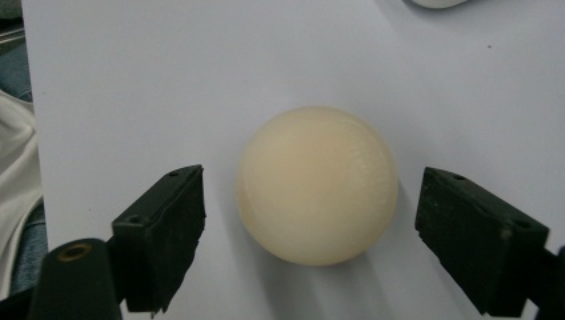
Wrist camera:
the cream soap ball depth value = 10.8 cm
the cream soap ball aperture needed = 6.4 cm
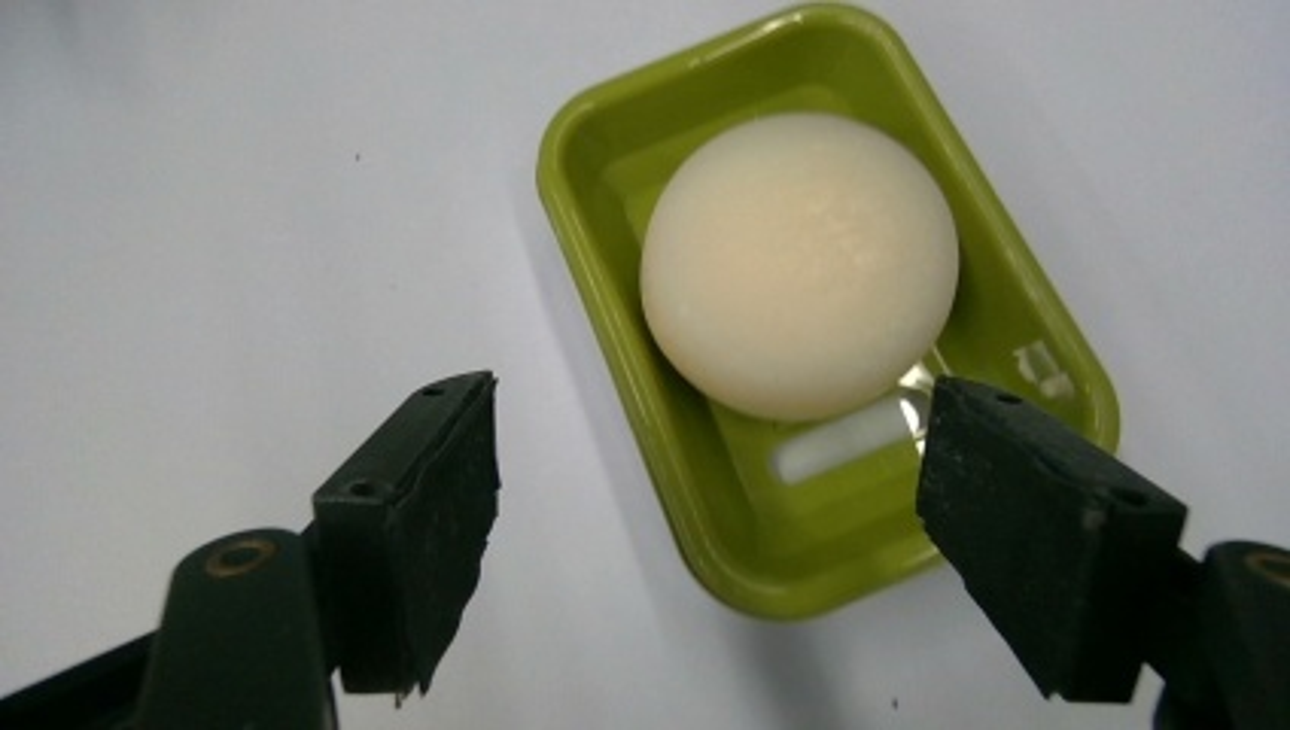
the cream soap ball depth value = 12.9 cm
